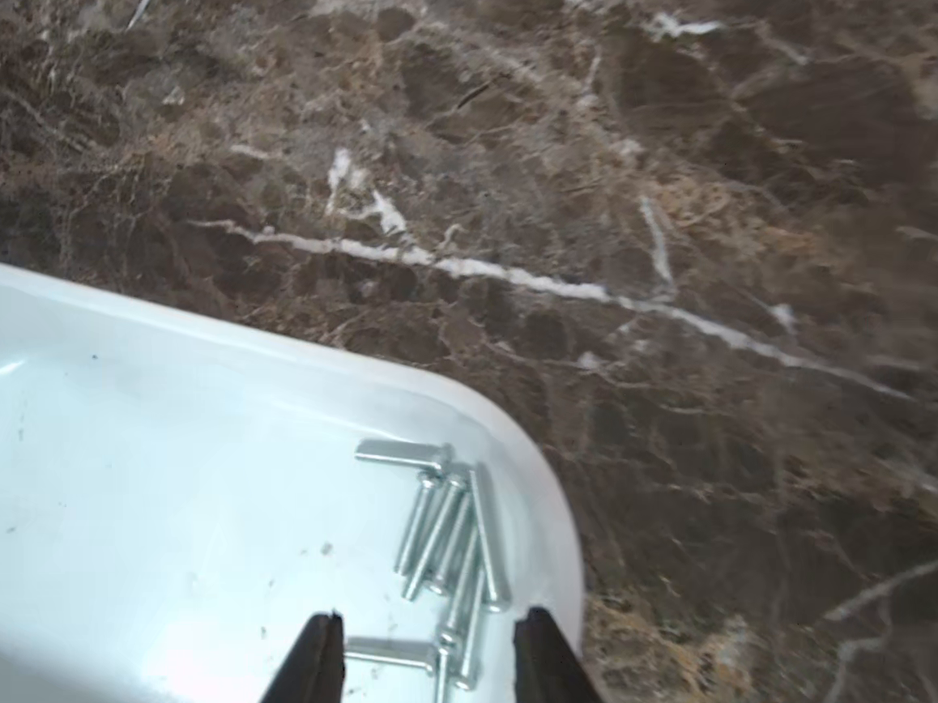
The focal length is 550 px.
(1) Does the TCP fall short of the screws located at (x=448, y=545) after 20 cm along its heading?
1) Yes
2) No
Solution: 2
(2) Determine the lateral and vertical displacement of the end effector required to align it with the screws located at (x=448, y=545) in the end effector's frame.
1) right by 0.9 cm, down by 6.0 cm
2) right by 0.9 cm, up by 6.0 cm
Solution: 1
